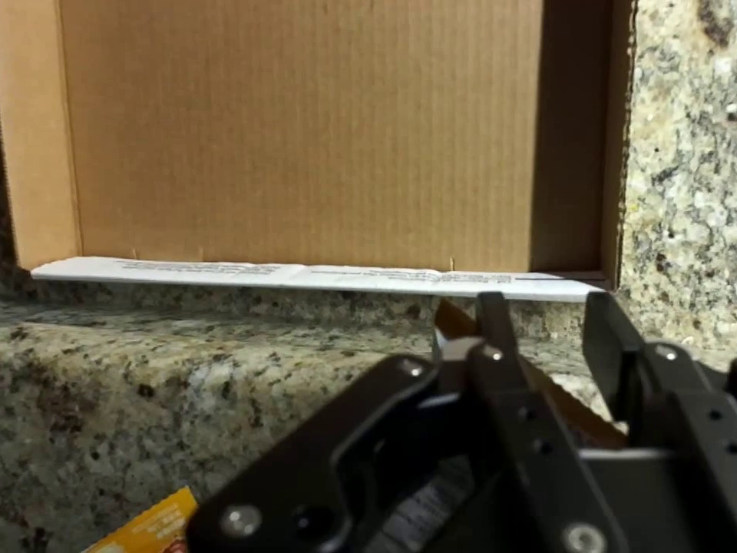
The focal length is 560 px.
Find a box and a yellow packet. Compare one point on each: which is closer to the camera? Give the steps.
Box: at (347, 144), depth ≈ 31.4 cm
Yellow packet: at (156, 532), depth ≈ 22.1 cm
Depths: 22.1 < 31.4
Closer: yellow packet
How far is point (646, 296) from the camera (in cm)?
30.5
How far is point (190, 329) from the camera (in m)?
0.297
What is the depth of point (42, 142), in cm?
32.3
